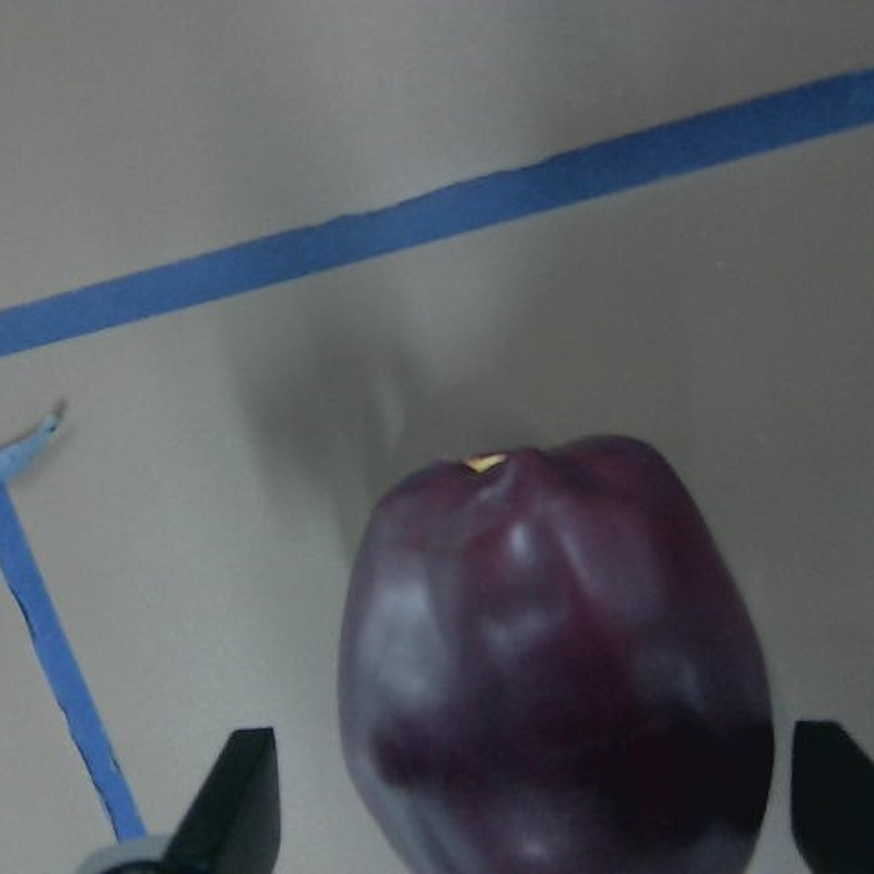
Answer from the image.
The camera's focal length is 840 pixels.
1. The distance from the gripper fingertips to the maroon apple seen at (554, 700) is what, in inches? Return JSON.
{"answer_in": 1.4}
